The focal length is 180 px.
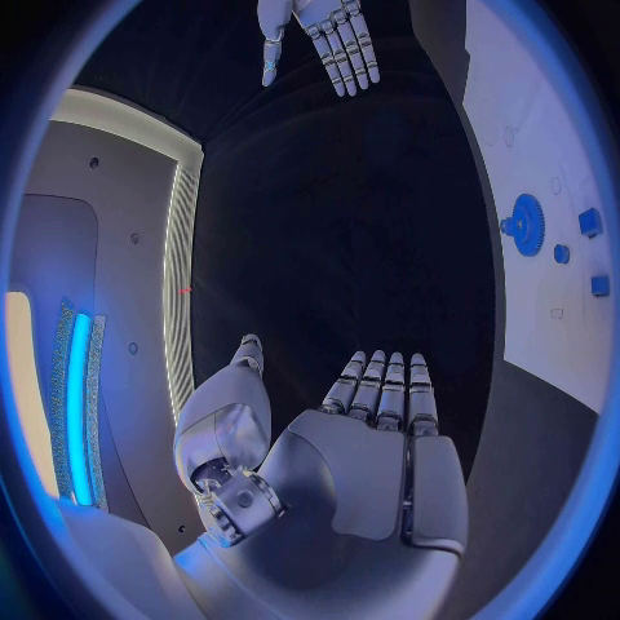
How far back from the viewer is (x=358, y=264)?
55.2cm

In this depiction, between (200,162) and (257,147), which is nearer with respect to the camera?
(257,147)

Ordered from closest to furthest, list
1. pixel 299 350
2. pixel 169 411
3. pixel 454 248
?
pixel 454 248, pixel 299 350, pixel 169 411

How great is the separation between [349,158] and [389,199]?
0.208 m

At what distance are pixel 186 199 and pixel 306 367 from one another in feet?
4.565

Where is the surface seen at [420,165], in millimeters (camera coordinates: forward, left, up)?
(430, -347, 373)

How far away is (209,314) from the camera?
1003 mm

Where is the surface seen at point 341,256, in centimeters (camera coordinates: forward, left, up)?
(58.0, -9.8, 14.7)

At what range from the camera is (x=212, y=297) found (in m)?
0.986

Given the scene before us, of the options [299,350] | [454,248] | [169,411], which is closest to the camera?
[454,248]

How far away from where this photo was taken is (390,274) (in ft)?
1.646

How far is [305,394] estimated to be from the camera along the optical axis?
64.5cm

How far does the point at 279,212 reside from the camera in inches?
28.07

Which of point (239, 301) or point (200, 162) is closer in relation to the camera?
point (239, 301)

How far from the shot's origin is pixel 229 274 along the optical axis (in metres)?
0.893

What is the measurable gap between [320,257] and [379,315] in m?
0.260

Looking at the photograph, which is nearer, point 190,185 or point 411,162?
point 411,162

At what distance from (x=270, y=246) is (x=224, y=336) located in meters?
0.507

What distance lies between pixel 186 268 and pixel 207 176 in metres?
0.604

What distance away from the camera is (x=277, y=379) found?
2.395 ft

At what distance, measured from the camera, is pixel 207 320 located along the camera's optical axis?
102.2cm

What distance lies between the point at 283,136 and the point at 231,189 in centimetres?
41.0

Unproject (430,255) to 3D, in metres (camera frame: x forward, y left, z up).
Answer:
(0.437, -0.346, 0.130)
